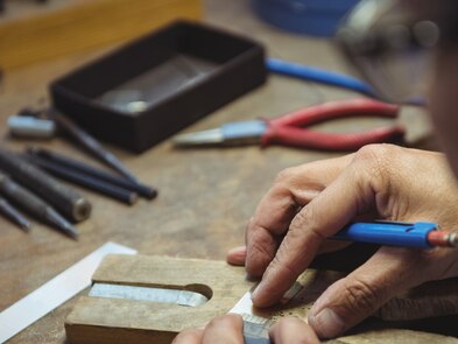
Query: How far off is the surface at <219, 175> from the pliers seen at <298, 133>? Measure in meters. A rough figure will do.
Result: My estimate is 0.05 m.
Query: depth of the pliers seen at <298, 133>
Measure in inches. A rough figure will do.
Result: I'd say 25 in.
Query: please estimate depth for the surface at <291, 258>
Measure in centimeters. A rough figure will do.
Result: 50 cm.
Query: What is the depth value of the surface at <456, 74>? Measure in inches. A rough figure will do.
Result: 14 in from the camera.
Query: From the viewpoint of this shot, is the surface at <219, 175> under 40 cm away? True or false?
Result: false
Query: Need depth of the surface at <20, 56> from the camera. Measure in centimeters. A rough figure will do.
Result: Estimated at 75 cm.
